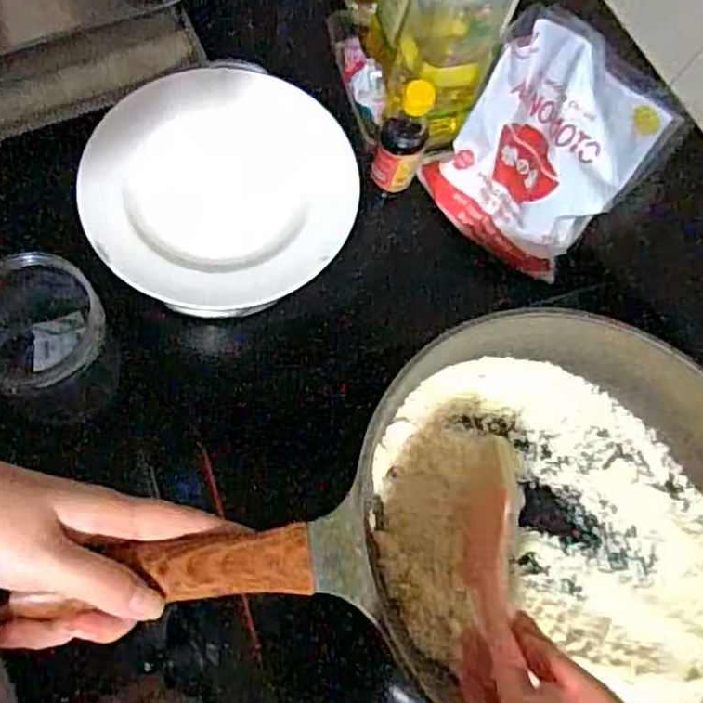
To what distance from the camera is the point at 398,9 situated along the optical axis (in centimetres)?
62.9

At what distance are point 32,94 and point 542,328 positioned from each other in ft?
1.636

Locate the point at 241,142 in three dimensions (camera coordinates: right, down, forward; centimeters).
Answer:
(-9.0, -17.3, 56.0)

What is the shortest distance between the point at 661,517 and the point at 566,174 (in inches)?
10.13

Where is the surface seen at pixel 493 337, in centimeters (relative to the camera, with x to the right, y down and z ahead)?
(8.6, -1.3, 47.5)

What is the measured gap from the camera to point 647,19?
0.495m

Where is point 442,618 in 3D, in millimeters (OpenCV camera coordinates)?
(45, 142, 434)

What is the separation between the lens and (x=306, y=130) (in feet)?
1.853

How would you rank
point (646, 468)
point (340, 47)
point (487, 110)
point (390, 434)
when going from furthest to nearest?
point (340, 47) > point (487, 110) > point (646, 468) > point (390, 434)

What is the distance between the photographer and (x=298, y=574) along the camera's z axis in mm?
374

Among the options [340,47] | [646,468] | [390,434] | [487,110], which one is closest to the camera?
[390,434]

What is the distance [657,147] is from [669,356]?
15.8 cm

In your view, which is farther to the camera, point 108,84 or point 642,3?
point 108,84

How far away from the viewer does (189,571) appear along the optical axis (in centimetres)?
35.1

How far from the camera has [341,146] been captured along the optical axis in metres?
0.560

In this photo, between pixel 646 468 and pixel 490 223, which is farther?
pixel 490 223

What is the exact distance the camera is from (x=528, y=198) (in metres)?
0.611

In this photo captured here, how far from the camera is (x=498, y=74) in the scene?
591mm

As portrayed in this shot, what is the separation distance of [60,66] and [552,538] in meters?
0.571

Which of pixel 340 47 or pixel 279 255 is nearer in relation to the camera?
pixel 279 255

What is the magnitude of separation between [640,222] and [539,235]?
77mm

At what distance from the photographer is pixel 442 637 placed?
43.4cm
